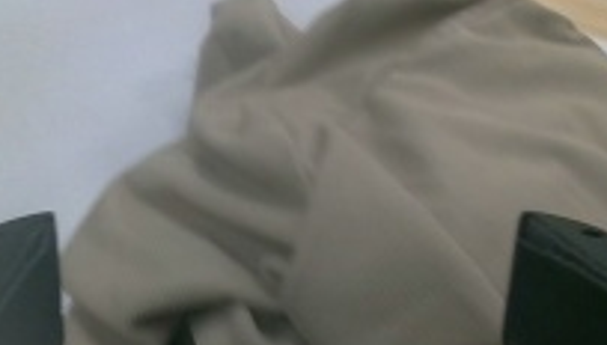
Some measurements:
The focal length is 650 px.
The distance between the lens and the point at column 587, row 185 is 14.3 cm.
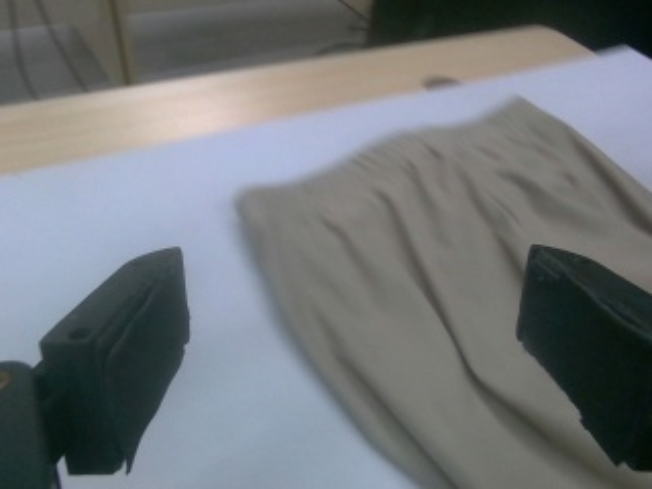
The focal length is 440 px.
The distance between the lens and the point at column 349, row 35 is 159.0 cm.
